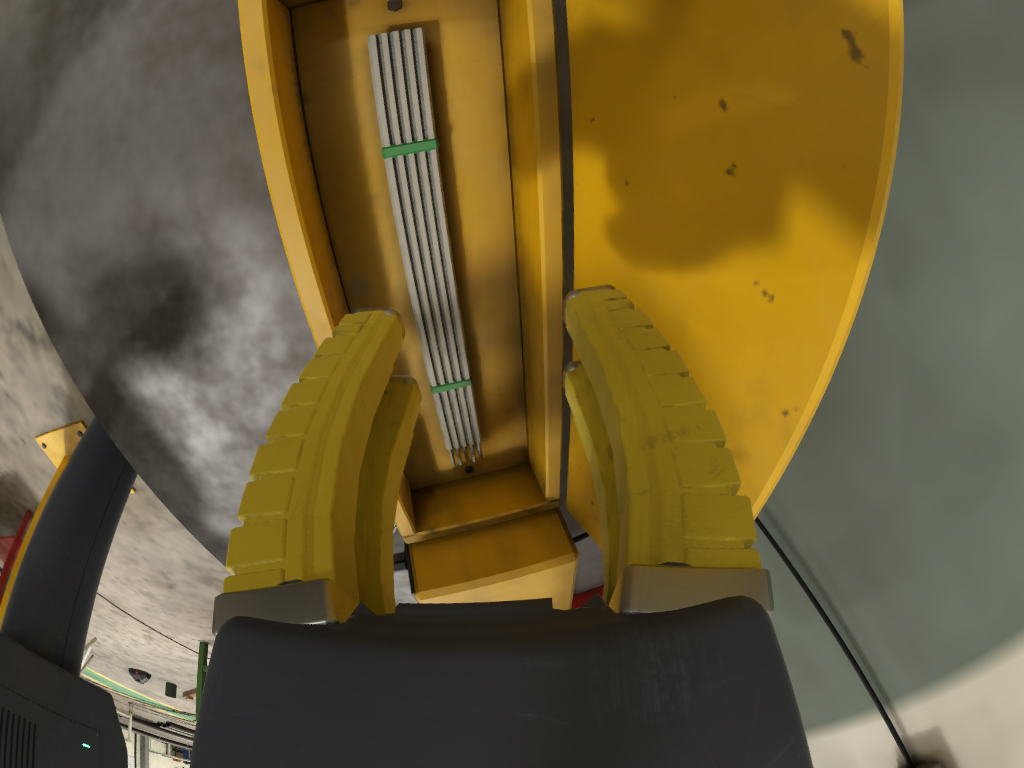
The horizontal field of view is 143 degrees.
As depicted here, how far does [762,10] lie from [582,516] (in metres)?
0.380

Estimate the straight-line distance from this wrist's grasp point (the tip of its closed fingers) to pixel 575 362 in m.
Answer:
0.033

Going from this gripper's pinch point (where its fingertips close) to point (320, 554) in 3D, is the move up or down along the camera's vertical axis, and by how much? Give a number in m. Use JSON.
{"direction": "down", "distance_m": 0.041}

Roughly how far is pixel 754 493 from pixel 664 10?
0.219m

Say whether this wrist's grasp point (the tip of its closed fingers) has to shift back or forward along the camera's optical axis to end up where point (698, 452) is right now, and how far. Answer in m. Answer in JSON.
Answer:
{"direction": "back", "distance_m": 0.072}

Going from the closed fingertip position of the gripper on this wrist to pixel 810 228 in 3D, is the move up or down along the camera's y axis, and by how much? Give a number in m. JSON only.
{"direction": "up", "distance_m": 0.043}

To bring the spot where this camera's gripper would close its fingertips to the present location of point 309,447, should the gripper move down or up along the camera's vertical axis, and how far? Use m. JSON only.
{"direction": "down", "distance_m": 0.024}

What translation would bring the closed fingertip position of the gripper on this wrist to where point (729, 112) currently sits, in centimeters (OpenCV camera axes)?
(8.8, -8.9, -3.5)

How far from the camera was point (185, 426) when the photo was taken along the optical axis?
0.303 metres

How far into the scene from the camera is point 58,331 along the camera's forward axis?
0.203 metres

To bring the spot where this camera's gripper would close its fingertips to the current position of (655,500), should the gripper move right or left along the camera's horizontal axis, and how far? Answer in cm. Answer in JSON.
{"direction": "right", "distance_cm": 3.5}

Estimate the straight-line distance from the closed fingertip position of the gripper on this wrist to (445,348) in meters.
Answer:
0.158

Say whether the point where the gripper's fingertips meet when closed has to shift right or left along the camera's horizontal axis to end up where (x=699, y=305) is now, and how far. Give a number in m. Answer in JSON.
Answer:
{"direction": "right", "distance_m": 0.092}

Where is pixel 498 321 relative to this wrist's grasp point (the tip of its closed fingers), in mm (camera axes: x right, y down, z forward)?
(-2, -39, 173)

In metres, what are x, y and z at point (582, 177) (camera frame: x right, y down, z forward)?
(0.038, -0.111, 0.199)

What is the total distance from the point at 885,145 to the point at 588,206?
0.154 meters

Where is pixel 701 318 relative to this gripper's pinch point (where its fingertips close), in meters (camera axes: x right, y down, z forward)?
(0.094, -0.019, 0.022)

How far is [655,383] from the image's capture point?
0.092 m

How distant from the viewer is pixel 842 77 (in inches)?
2.72

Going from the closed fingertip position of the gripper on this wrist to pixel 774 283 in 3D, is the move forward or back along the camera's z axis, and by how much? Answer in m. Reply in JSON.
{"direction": "back", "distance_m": 0.018}
